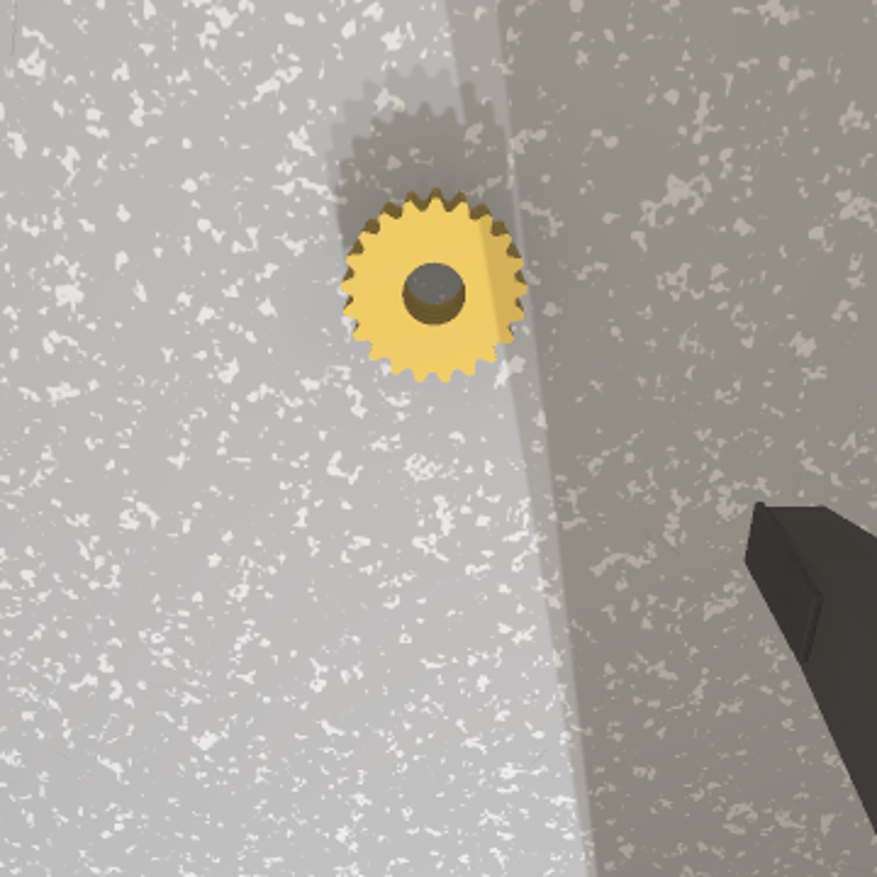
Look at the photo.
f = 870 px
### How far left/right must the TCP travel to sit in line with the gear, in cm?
right: 0.8

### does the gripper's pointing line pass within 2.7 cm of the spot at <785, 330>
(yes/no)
No.

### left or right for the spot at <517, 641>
right

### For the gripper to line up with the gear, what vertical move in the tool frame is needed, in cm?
up: 0.9

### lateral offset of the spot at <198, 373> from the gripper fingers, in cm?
left: 2.7

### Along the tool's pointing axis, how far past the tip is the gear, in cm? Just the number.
4.0

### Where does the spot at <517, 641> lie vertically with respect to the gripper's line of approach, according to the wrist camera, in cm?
down: 5.3

